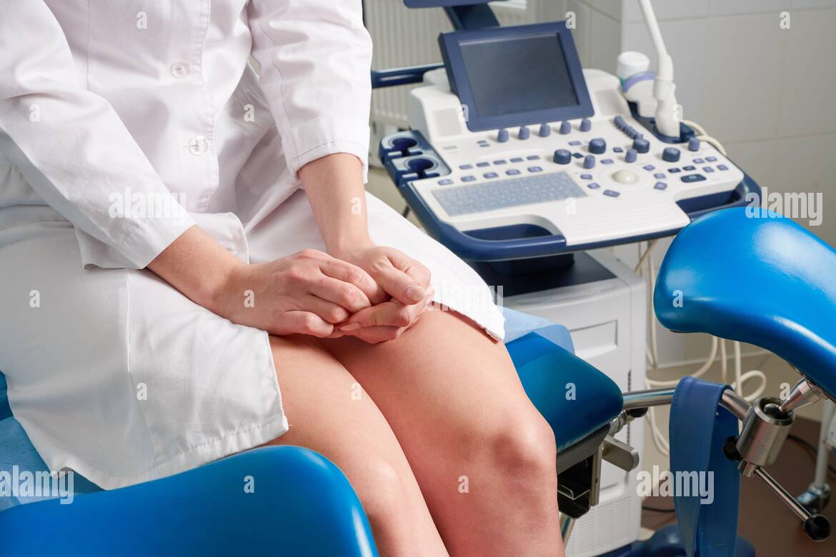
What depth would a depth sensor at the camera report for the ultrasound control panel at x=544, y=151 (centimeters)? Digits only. 237
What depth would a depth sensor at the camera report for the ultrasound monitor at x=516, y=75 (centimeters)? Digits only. 244
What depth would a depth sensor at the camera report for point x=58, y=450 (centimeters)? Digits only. 158
